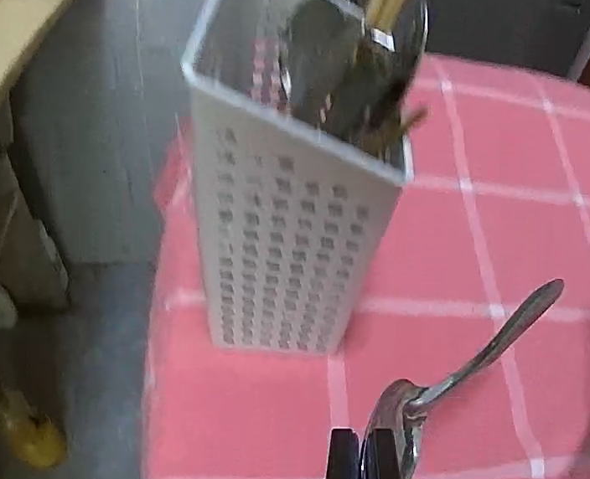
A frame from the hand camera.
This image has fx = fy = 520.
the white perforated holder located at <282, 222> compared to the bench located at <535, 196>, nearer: The white perforated holder.
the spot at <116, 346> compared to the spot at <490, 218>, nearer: The spot at <490, 218>.
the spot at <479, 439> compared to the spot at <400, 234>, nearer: The spot at <479, 439>.
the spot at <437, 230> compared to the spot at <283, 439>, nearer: The spot at <283, 439>.
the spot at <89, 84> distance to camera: 81.5 cm.
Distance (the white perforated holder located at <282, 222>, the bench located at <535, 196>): 26.6 cm.
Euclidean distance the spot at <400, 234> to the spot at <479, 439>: 14.4 cm.
